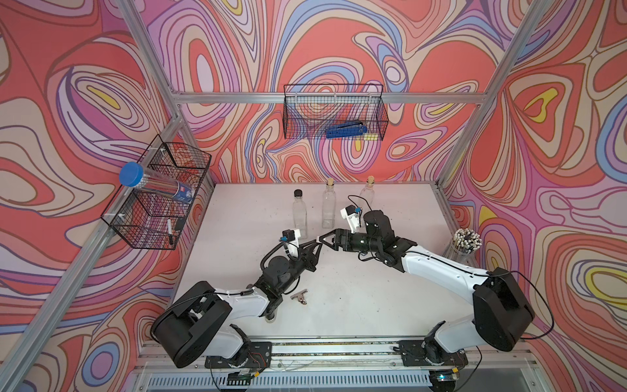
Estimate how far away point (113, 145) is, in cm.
65.9
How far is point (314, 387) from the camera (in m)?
0.701
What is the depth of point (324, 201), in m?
0.946
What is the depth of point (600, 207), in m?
0.564
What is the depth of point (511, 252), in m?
0.822
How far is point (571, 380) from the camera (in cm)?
63.8
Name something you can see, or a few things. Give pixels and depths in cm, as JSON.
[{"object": "blue plastic tool in basket", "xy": [354, 129], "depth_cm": 91.6}, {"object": "clear tube with blue cap", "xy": [133, 174], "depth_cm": 63.3}, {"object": "small metal clip", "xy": [299, 295], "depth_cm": 87.0}, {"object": "aluminium base rail", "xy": [366, 352], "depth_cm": 76.4}]
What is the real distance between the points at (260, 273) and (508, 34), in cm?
107.8
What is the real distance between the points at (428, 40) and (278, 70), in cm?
51.6
